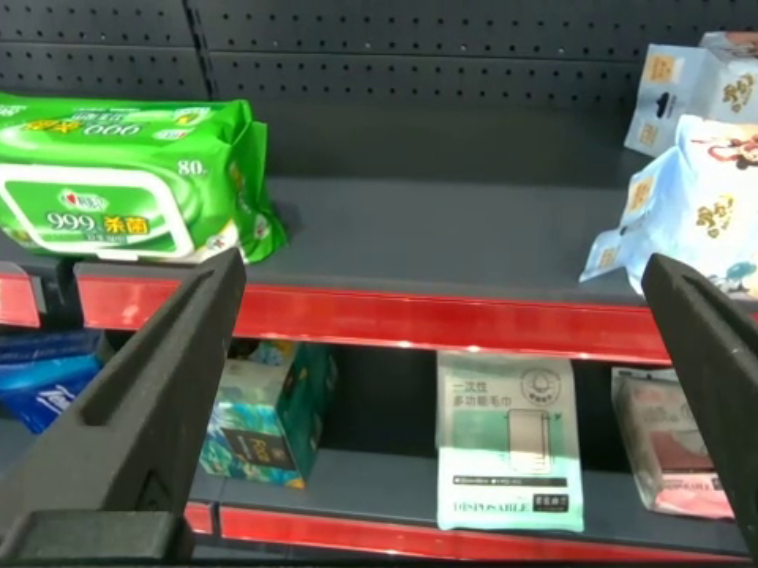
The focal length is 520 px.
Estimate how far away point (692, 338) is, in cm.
10.8
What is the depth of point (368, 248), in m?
0.391
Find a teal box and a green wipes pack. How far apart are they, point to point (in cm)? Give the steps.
Teal box: pixel (277, 384), depth ≈ 55.0 cm
Green wipes pack: pixel (116, 180), depth ≈ 32.1 cm
Gap in the image plane ≈ 17.1 cm
Depth gap = 55.0 − 32.1 = 22.9 cm
Straight-line distance = √(gap in the image plane² + depth gap²) = √(17.1² + 22.9²) = 28.6 cm
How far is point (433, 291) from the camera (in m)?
0.358
